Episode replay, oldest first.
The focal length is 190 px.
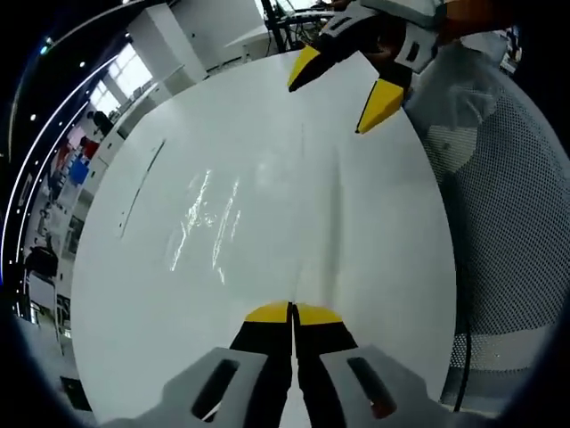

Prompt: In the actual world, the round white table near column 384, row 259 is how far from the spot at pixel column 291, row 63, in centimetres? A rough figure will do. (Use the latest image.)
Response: 59 centimeters

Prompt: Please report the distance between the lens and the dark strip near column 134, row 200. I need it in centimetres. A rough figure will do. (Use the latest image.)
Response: 35 centimeters

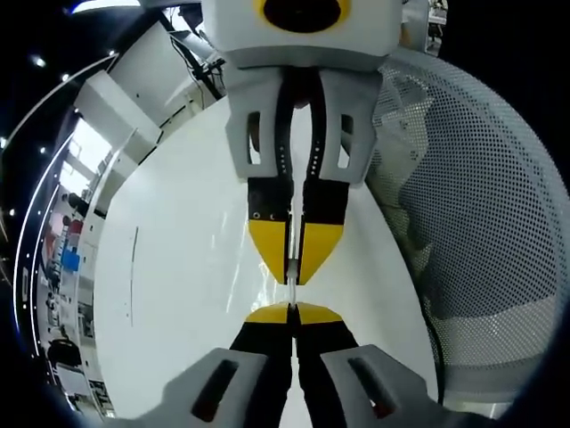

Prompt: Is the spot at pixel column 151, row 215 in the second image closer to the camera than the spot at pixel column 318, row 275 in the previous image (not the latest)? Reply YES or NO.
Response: NO

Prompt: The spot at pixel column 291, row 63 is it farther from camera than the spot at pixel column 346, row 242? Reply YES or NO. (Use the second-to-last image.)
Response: YES

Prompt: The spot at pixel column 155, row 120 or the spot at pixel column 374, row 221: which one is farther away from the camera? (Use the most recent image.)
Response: the spot at pixel column 155, row 120

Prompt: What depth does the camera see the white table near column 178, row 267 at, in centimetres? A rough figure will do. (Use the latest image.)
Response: 30 centimeters

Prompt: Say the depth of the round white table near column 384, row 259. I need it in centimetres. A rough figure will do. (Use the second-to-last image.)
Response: 17 centimeters

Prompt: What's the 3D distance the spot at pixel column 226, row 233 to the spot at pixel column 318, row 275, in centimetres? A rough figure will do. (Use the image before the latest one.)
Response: 13 centimeters

